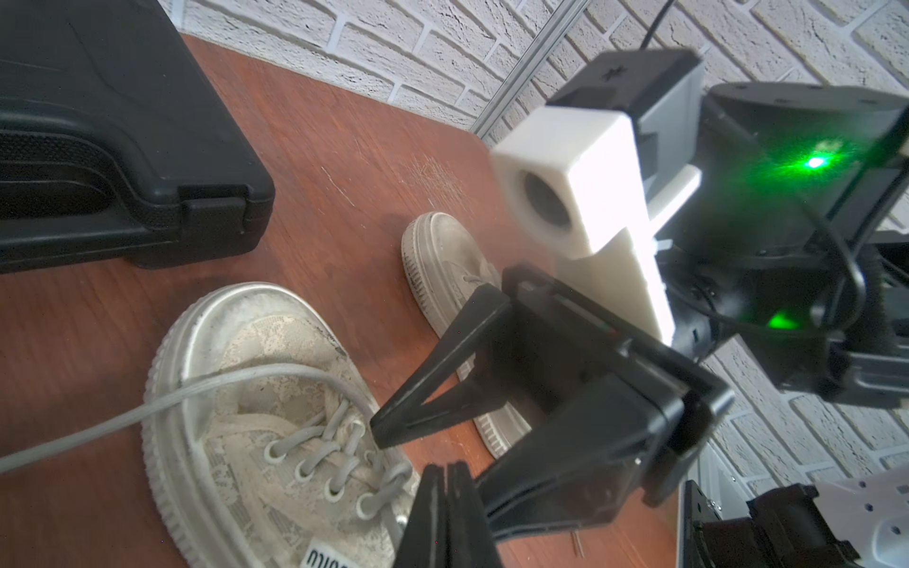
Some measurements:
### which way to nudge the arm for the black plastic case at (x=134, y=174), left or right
left

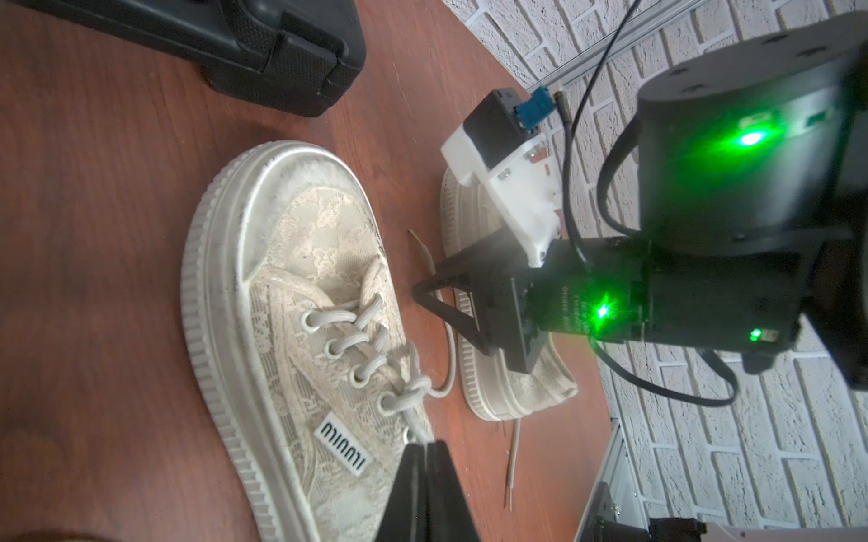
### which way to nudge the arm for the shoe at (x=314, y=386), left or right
left

